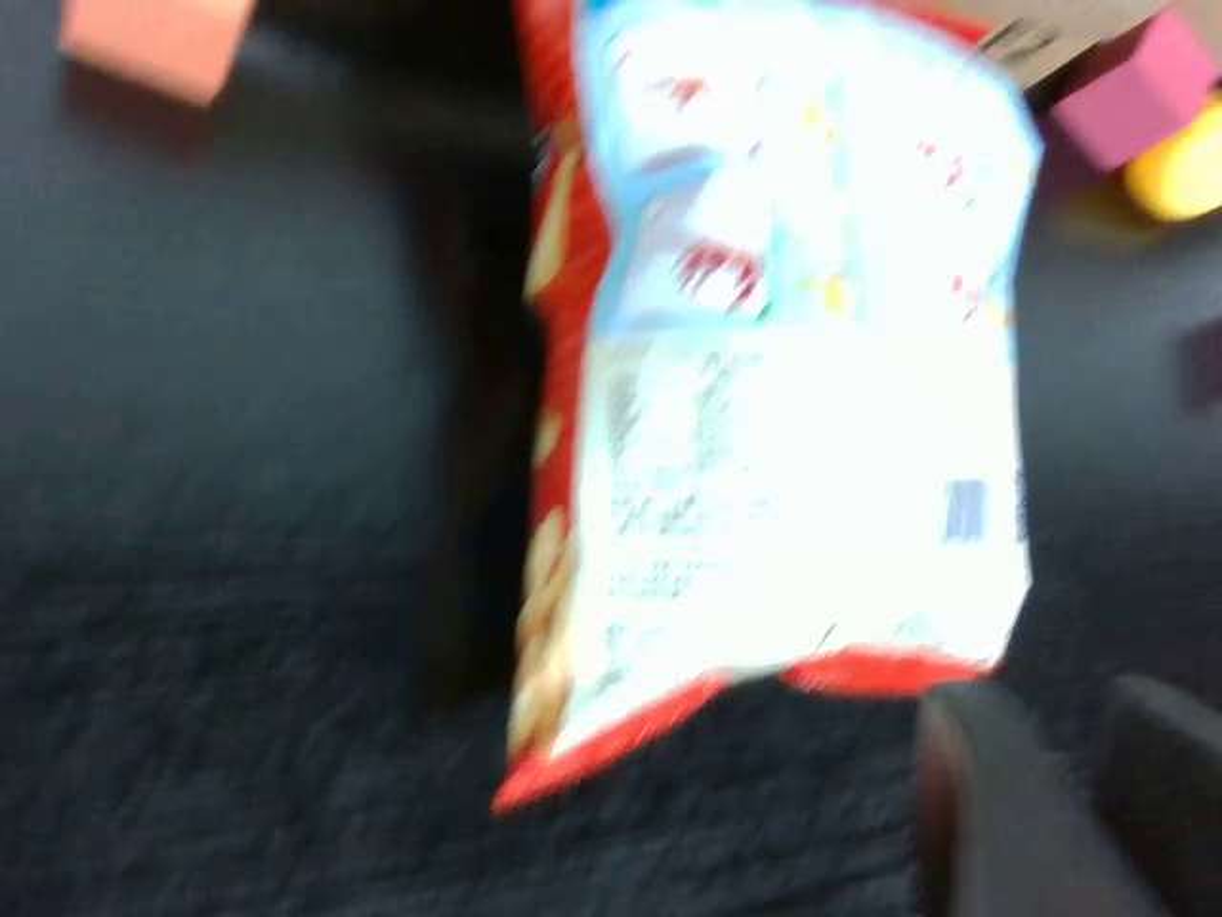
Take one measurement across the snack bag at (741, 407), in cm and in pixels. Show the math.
Physical size ≈ 12.2 cm
Endpoints: (542, 401), (1015, 416)
Size in the image = √((1015 - 542)² + (416 - 401)²) = 473 px
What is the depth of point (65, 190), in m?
0.27
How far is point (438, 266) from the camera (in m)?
0.31
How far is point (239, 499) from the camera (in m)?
0.27
